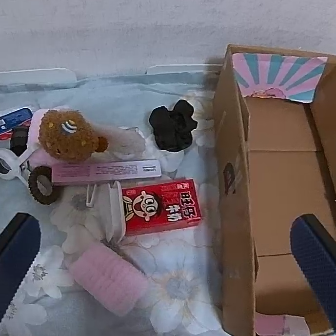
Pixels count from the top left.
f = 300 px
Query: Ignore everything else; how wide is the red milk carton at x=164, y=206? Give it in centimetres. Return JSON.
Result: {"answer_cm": 5.4}
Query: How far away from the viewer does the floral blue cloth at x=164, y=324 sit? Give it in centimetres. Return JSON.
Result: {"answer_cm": 27.6}
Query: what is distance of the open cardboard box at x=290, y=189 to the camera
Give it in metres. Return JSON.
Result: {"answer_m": 0.357}
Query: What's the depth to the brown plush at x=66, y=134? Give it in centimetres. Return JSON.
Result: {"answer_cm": 31.9}
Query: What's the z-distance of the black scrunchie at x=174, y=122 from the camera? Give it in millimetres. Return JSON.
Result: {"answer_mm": 367}
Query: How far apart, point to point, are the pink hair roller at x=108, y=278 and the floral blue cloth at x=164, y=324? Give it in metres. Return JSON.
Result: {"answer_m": 0.081}
